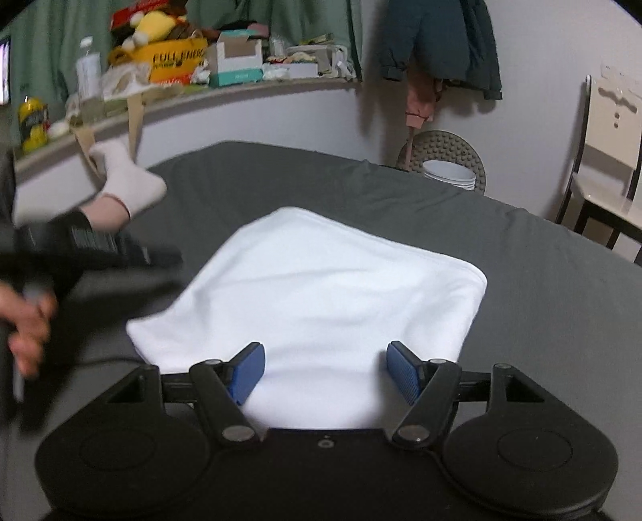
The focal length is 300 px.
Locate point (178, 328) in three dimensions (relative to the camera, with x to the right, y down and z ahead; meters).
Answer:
(-0.100, 0.034, 0.182)

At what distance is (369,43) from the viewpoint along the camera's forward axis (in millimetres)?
1022

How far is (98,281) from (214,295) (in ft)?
0.69

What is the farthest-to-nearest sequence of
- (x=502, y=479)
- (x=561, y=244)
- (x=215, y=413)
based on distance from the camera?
(x=561, y=244) → (x=215, y=413) → (x=502, y=479)

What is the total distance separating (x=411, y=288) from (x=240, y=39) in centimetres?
94.7

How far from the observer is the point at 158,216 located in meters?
0.40

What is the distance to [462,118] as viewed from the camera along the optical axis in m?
1.25

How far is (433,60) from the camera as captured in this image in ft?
2.74

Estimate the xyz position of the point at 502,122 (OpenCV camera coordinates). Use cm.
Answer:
(87.1, -77.6, 113.9)

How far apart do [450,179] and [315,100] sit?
0.61 m

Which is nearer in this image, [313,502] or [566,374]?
[313,502]

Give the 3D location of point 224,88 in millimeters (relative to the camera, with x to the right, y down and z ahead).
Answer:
(-281, -524, 660)

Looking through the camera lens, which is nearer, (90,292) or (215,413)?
(215,413)

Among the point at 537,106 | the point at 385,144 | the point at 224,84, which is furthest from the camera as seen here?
the point at 385,144

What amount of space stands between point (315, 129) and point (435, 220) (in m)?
0.87

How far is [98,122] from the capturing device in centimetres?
44.0

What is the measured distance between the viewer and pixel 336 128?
1.14m

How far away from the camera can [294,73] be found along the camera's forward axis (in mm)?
855

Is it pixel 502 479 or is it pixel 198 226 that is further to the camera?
pixel 198 226

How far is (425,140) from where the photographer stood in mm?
1381

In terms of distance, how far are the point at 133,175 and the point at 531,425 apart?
0.58 m

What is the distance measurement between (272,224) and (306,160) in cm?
31.9

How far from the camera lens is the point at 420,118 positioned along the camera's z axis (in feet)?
3.64
